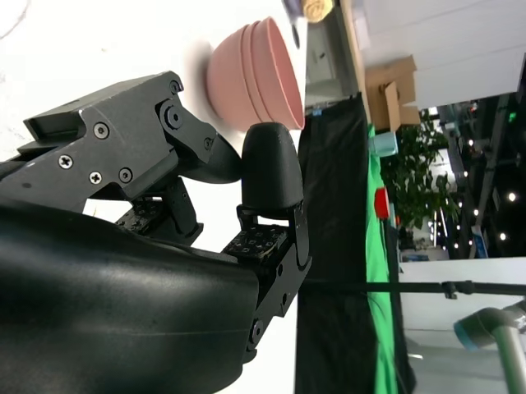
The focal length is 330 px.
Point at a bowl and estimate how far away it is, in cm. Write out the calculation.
Location: (227, 90)
Edge pixels: (224, 39), (237, 128)
Span in the image = √((237 - 224)² + (128 - 39)²) = 90 px
Physical span ≈ 9.1 cm
Depth = focal length · physical span / span in the image = 330 · 9.1 / 90 = 33.4 cm
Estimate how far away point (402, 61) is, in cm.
208.9
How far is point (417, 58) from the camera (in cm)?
212.1
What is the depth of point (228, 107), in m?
0.328
